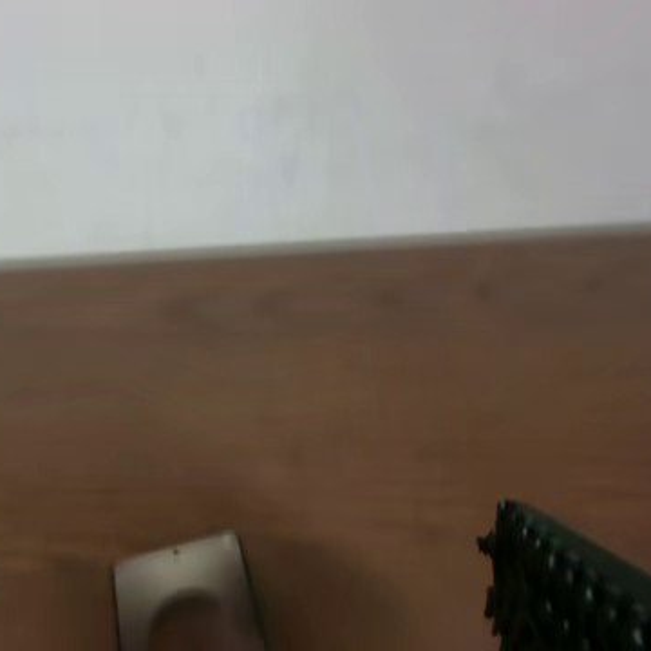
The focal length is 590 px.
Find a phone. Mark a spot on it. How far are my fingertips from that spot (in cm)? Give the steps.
Where the fingertips would meet: pixel (233, 533), depth ≈ 9.5 cm
Phone: pixel (181, 597), depth ≈ 32.7 cm
Ahead = object depth − fingertip depth = 32.7 − 9.5 = 23.2 cm
Right of the fingertips ≈ -3.1 cm
Down from the fingertips ≈ 11.8 cm
Straight-line distance = √(ahead² + right² + down²) = √(23.2² + (-3.1)² + 11.8²) = 26.2 cm
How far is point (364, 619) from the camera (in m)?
0.315
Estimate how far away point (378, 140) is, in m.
0.569
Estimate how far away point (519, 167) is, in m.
0.600
